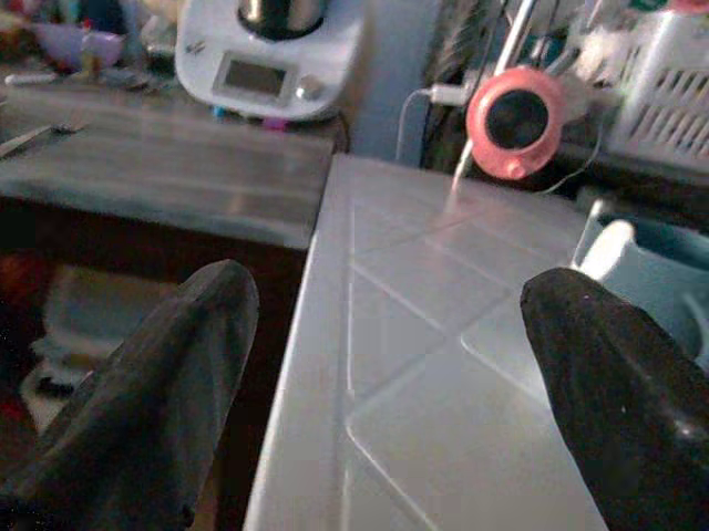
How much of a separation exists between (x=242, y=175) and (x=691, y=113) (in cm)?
62.5

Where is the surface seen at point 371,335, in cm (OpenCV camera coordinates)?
(1.1, 4.5, 25.8)

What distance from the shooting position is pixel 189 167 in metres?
0.47

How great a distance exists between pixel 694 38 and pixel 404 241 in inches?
20.45

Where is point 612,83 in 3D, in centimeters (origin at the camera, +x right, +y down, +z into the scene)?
(39.1, -26.5, 66.9)

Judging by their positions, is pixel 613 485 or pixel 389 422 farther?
pixel 389 422

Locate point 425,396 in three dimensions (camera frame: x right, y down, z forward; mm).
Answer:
(36, 68, 220)

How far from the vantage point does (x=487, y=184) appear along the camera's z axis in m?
0.67

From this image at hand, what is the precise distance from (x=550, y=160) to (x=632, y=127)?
0.392ft

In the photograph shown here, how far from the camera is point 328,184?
0.51m

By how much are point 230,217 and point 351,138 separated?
50.9 centimetres

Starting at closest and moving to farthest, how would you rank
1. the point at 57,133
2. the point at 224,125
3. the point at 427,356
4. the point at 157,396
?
the point at 157,396 < the point at 427,356 < the point at 57,133 < the point at 224,125

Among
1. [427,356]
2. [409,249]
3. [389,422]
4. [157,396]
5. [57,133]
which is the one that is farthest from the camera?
[57,133]

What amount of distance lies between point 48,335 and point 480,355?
2.702 feet

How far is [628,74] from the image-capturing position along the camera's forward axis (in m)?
0.64

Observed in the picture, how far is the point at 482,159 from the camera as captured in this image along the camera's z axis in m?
0.66

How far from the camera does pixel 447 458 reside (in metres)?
0.19

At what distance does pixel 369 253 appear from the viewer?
362 millimetres

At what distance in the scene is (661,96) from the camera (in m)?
0.62

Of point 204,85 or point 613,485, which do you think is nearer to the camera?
point 613,485

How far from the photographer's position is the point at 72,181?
0.38 m

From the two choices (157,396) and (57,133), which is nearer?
(157,396)

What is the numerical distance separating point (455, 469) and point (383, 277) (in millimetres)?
167
